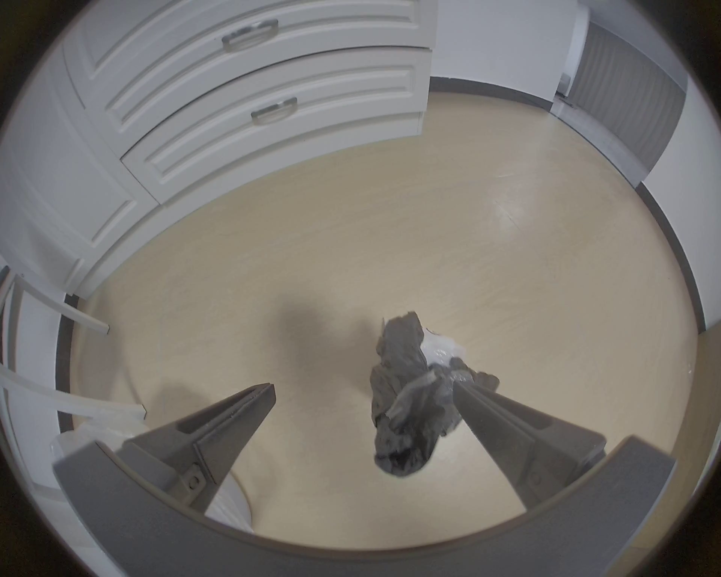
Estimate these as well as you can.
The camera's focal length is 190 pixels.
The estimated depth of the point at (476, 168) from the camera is 42 cm.
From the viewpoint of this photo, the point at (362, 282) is 31 cm away.
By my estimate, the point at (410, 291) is 30 cm from the camera.
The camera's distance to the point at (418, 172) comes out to 42 cm.
